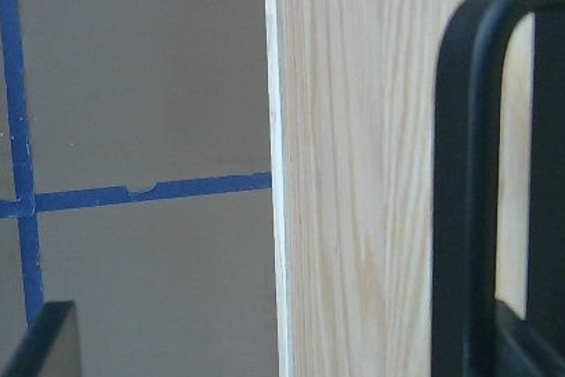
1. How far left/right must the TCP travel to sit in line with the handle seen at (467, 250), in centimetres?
3.7 to the right
